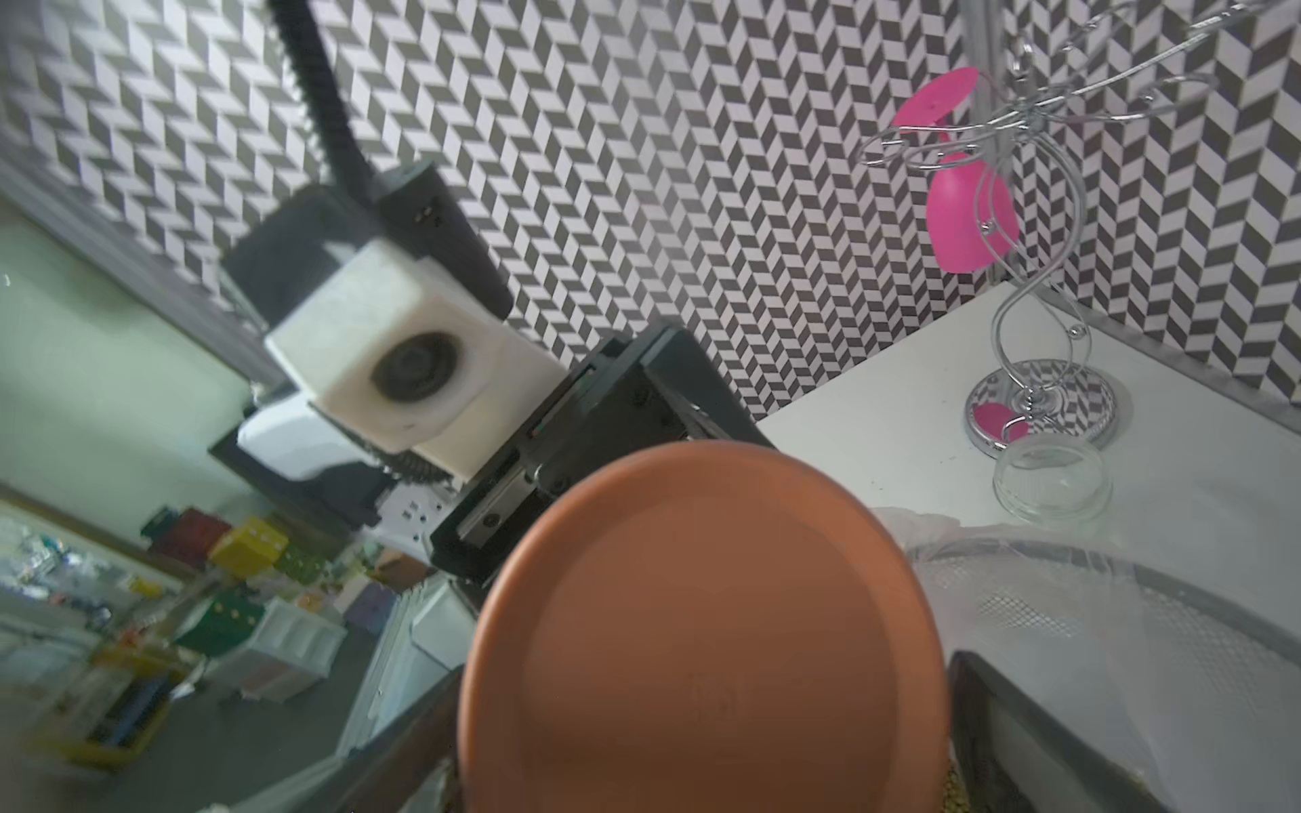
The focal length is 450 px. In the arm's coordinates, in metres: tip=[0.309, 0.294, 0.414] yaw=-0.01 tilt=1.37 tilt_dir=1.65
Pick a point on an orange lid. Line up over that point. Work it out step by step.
Orange lid: pixel (703, 633)
Spot straight below the gripper: (701, 686)
Offset right in the picture ≈ 0.009 m
Offset up in the picture ≈ -0.001 m
Picture right, in the arm's axes = (cos(yaw), sin(yaw)) = (cos(-0.01), sin(-0.01)) = (1.000, -0.010)
Picture up, in the arm's axes = (-sin(yaw), cos(yaw)) = (0.010, 1.000)
Move = offset right × picture right + offset up × picture up = 0.009 × (1.000, -0.010) + (-0.001) × (0.010, 1.000) = (0.009, -0.001) m
Goal = tip + move = (0.309, 0.294) + (0.009, -0.001) = (0.318, 0.293) m
Distance to move = √(0.009² + (-0.001)²) = 0.009 m
Already lined up (within 0.02 m)? 0.009 < 0.02, so yes
